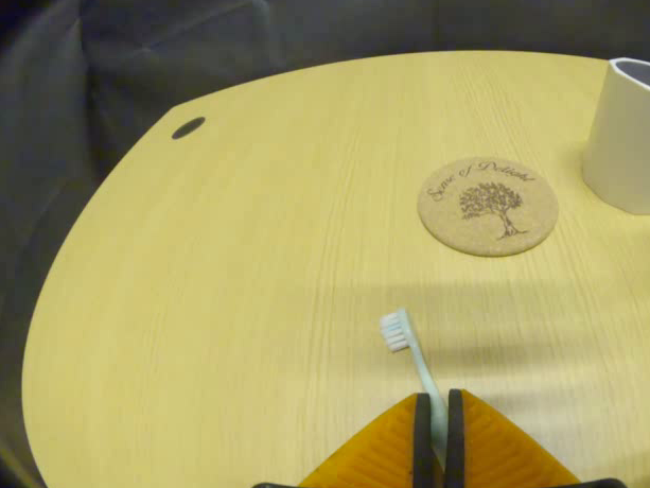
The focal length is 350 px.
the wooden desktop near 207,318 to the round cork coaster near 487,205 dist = 21.2 centimeters
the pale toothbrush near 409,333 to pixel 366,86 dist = 35.7 centimeters
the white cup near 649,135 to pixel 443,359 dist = 20.0 centimeters
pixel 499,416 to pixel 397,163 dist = 22.4 centimeters
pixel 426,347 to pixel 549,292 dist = 8.0 centimeters
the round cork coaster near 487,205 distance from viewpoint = 20.6 centimeters
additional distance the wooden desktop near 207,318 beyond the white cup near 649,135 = 10.1 centimeters
